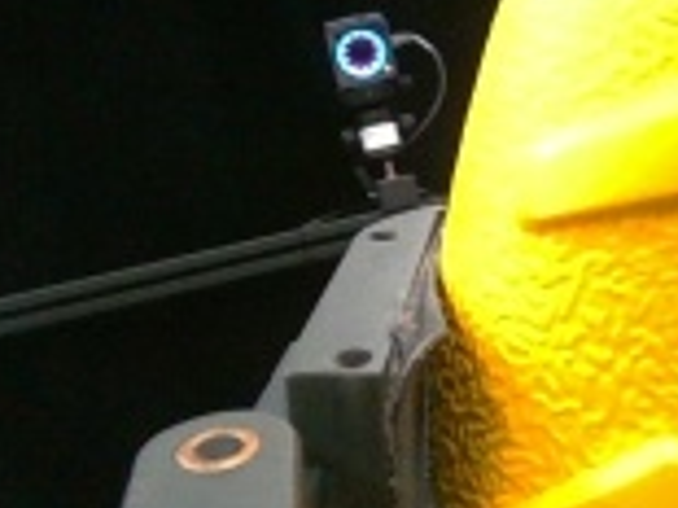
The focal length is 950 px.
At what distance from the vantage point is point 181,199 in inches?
46.19

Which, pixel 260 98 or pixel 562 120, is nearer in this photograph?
pixel 562 120

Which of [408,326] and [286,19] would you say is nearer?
[408,326]

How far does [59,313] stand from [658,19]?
3.697ft

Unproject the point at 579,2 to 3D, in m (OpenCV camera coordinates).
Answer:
(0.019, -0.020, 0.073)

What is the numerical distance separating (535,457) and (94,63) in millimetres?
1148

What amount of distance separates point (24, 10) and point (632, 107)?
117.9 cm

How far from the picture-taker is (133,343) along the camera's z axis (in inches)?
46.48

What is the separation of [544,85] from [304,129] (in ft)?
3.612

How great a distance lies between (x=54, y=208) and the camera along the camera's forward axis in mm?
1176

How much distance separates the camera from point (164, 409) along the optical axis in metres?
1.188

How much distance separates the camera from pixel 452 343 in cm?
8.5

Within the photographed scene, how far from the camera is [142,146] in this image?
1.171m

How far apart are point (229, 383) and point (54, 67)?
1.343ft

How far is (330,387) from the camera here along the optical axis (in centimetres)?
7.7

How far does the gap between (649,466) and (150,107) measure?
1134mm

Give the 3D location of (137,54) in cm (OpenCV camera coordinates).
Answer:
(-22.1, -22.9, 116.4)

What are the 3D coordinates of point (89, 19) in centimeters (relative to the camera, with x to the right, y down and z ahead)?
(-27.2, -26.7, 116.2)

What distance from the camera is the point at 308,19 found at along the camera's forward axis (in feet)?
3.799

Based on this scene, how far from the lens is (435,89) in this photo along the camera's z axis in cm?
114.9
